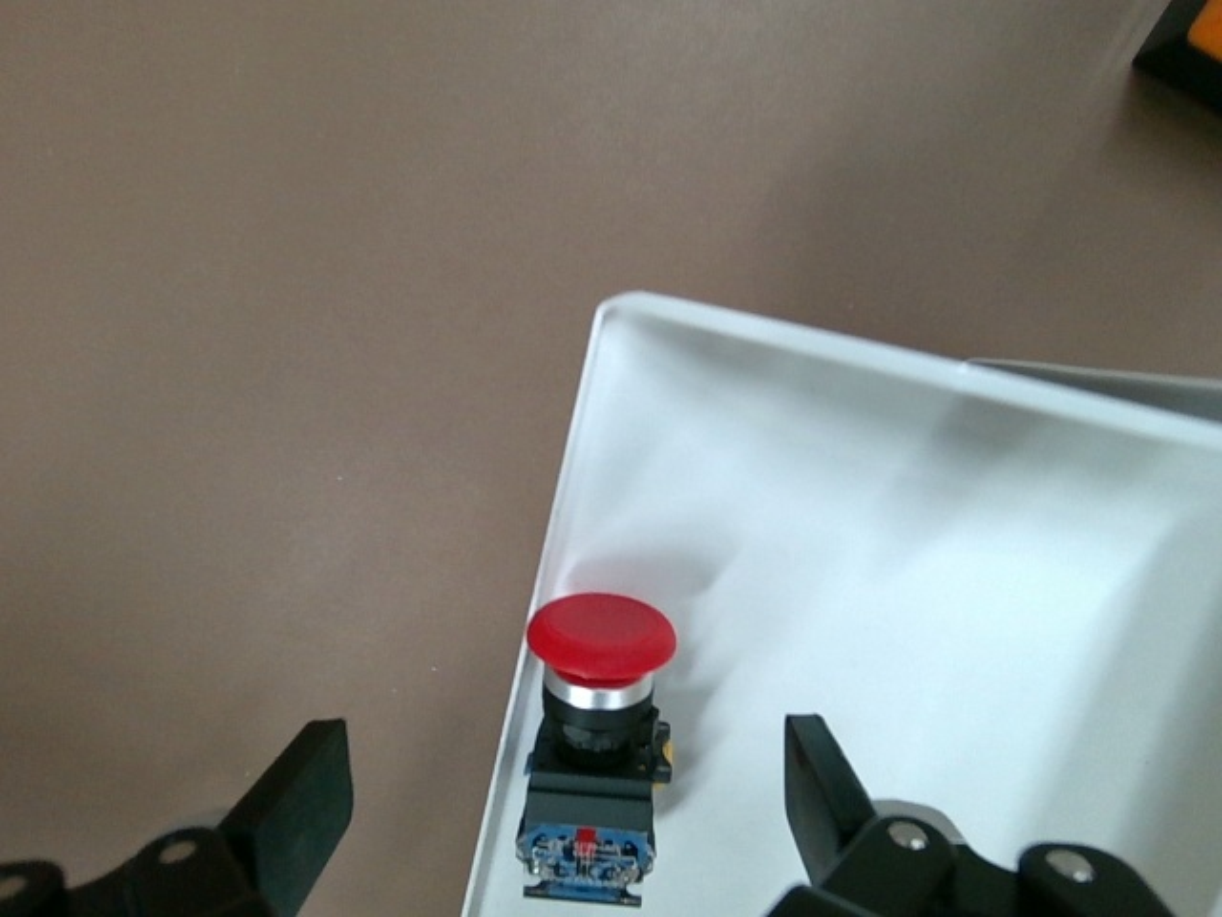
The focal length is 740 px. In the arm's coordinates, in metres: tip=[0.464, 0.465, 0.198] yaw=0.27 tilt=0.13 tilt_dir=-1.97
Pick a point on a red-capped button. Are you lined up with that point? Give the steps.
Red-capped button: at (596, 726)
Spot straight below the gripper: (578, 682)
Error right in the picture ≈ 0.005 m
Error up in the picture ≈ -0.013 m
Picture right, in the arm's axes = (cos(yaw), sin(yaw)) = (cos(0.27), sin(0.27)) = (0.964, 0.267)
Picture up, in the arm's axes = (-sin(yaw), cos(yaw)) = (-0.267, 0.964)
Move = error right * picture right + error up * picture up = 0.005 * (0.964, 0.267) + (-0.013) * (-0.267, 0.964) = (0.008, -0.011) m
New position = tip + move = (0.464, 0.465) + (0.008, -0.011) = (0.472, 0.454) m
Distance to move = sqrt(0.008^2 + (-0.011)^2) = 0.014 m
Lined up (within 0.02 m)? 0.014 < 0.02, so yes
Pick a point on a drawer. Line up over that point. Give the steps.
Drawer: at (953, 574)
Spot straight below the gripper: (578, 682)
Error right in the picture ≈ 0.102 m
Error up in the picture ≈ 0.017 m
Picture right, in the arm's axes = (cos(yaw), sin(yaw)) = (cos(0.27), sin(0.27)) = (0.964, 0.267)
Picture up, in the arm's axes = (-sin(yaw), cos(yaw)) = (-0.267, 0.964)
Move = error right * picture right + error up * picture up = 0.102 * (0.964, 0.267) + 0.017 * (-0.267, 0.964) = (0.094, 0.044) m
New position = tip + move = (0.464, 0.465) + (0.094, 0.044) = (0.558, 0.509) m
Distance to move = sqrt(0.094^2 + 0.044^2) = 0.104 m
Lined up before the move (within 0.02 m)? 0.104 >= 0.02, so no
